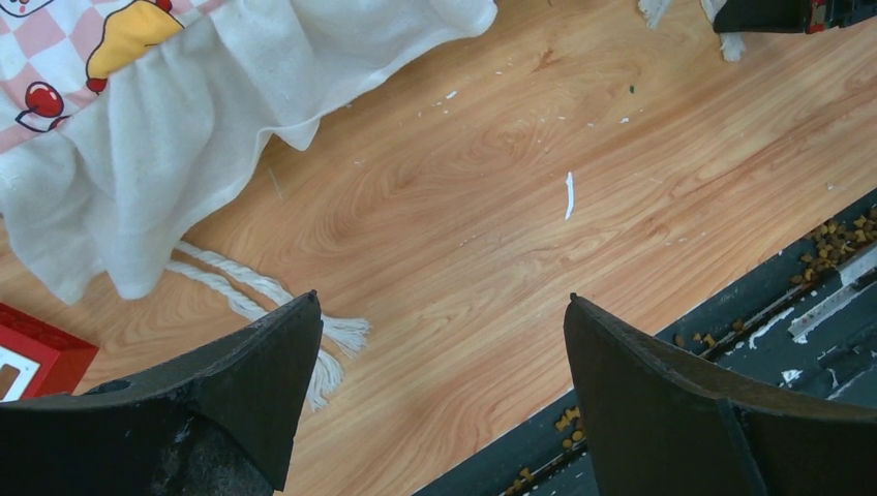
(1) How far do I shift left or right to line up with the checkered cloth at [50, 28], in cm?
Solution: left by 14.4 cm
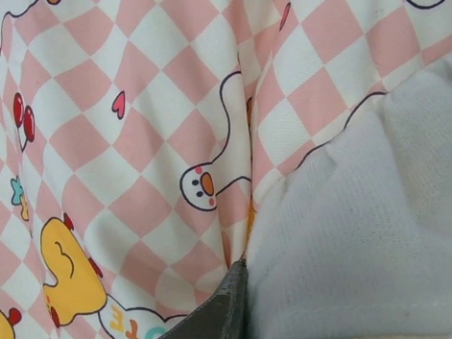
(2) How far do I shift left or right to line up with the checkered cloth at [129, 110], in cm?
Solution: left by 4.3 cm
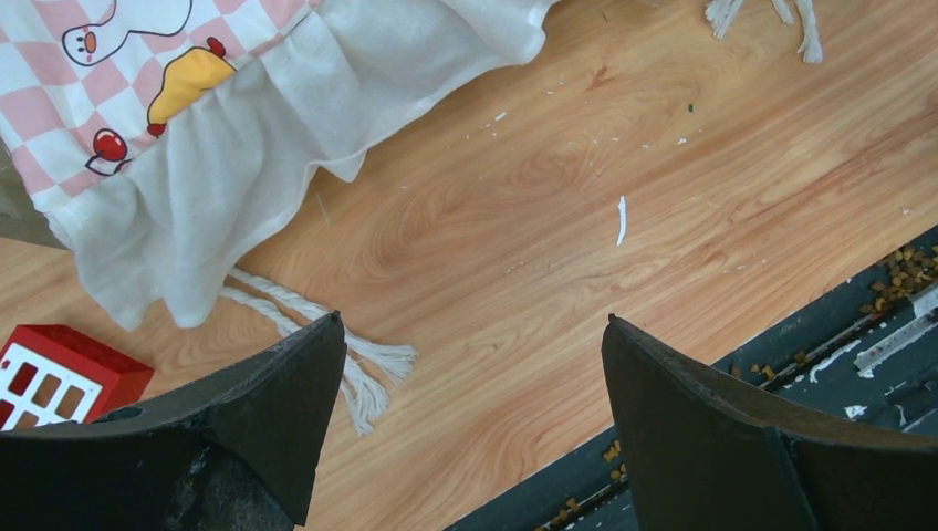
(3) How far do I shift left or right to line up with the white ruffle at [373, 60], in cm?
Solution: left by 4.7 cm
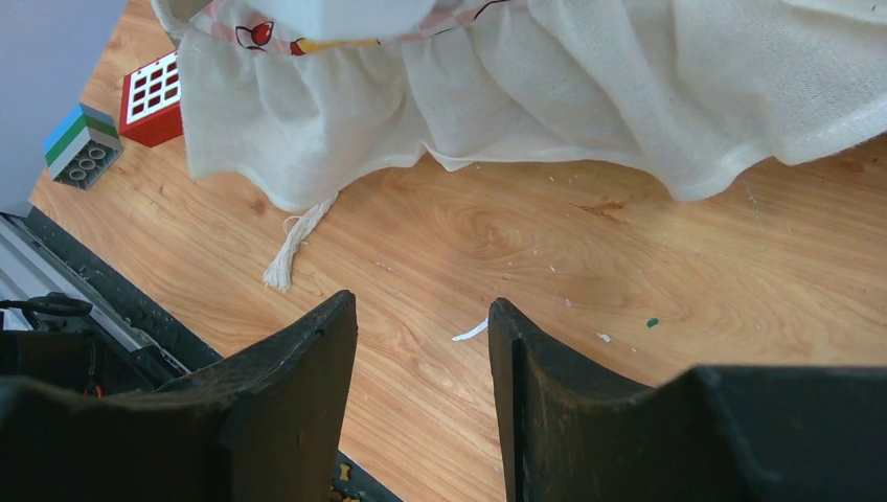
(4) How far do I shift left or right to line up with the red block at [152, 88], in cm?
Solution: left by 25.5 cm
